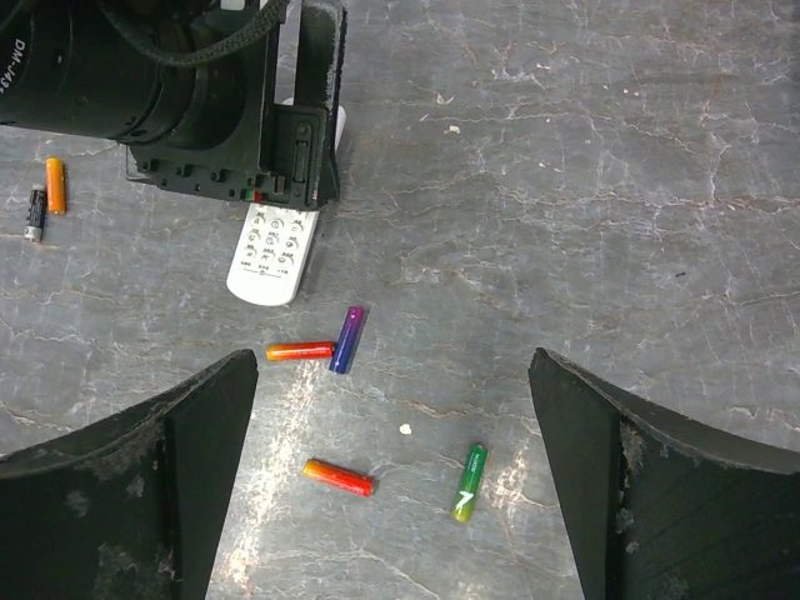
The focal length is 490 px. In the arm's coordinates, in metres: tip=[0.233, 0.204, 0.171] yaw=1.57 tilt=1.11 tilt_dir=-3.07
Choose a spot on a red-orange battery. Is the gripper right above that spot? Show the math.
Red-orange battery: pixel (351, 481)
Going straight down, the gripper lands at: (427, 387)
Error right in the picture ≈ -0.045 m
Error up in the picture ≈ -0.055 m
Picture right, in the arm's axes = (cos(yaw), sin(yaw)) = (cos(1.57), sin(1.57)) = (0.001, 1.000)
Picture up, in the arm's axes = (-sin(yaw), cos(yaw)) = (-1.000, 0.001)
Move = error right · picture right + error up · picture up = -0.045 · (0.001, 1.000) + (-0.055) · (-1.000, 0.001) = (0.055, -0.045) m
Goal = tip + move = (0.233, 0.204) + (0.055, -0.045) = (0.288, 0.159) m
Length of the move = √(0.055² + (-0.045)²) = 0.071 m
Lined up (within 0.02 m)? 0.071 ≥ 0.02, so no
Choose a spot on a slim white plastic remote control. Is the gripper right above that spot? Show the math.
Slim white plastic remote control: pixel (268, 268)
Going straight down, the gripper lands at: (427, 387)
Error right in the picture ≈ -0.097 m
Error up in the picture ≈ 0.074 m
Picture right, in the arm's axes = (cos(yaw), sin(yaw)) = (cos(1.57), sin(1.57)) = (0.001, 1.000)
Picture up, in the arm's axes = (-sin(yaw), cos(yaw)) = (-1.000, 0.001)
Move = error right · picture right + error up · picture up = -0.097 · (0.001, 1.000) + 0.074 · (-1.000, 0.001) = (-0.074, -0.097) m
Goal = tip + move = (0.233, 0.204) + (-0.074, -0.097) = (0.159, 0.107) m
Length of the move = √((-0.074)² + (-0.097)²) = 0.122 m
Lined up (within 0.02 m)? 0.122 ≥ 0.02, so no
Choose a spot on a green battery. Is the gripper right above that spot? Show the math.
Green battery: pixel (470, 480)
Going straight down, the gripper lands at: (427, 387)
Error right in the picture ≈ 0.025 m
Error up in the picture ≈ -0.054 m
Picture right, in the arm's axes = (cos(yaw), sin(yaw)) = (cos(1.57), sin(1.57)) = (0.001, 1.000)
Picture up, in the arm's axes = (-sin(yaw), cos(yaw)) = (-1.000, 0.001)
Move = error right · picture right + error up · picture up = 0.025 · (0.001, 1.000) + (-0.054) · (-1.000, 0.001) = (0.054, 0.025) m
Goal = tip + move = (0.233, 0.204) + (0.054, 0.025) = (0.287, 0.229) m
Length of the move = √(0.054² + 0.025²) = 0.060 m
Lined up (within 0.02 m)? 0.060 ≥ 0.02, so no
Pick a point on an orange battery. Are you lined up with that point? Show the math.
Orange battery: pixel (56, 188)
Going straight down, the gripper lands at: (427, 387)
Error right in the picture ≈ -0.269 m
Error up in the picture ≈ 0.148 m
Picture right, in the arm's axes = (cos(yaw), sin(yaw)) = (cos(1.57), sin(1.57)) = (0.001, 1.000)
Picture up, in the arm's axes = (-sin(yaw), cos(yaw)) = (-1.000, 0.001)
Move = error right · picture right + error up · picture up = -0.269 · (0.001, 1.000) + 0.148 · (-1.000, 0.001) = (-0.148, -0.269) m
Goal = tip + move = (0.233, 0.204) + (-0.148, -0.269) = (0.085, -0.065) m
Length of the move = √((-0.148)² + (-0.269)²) = 0.307 m
Lined up (within 0.02 m)? 0.307 ≥ 0.02, so no
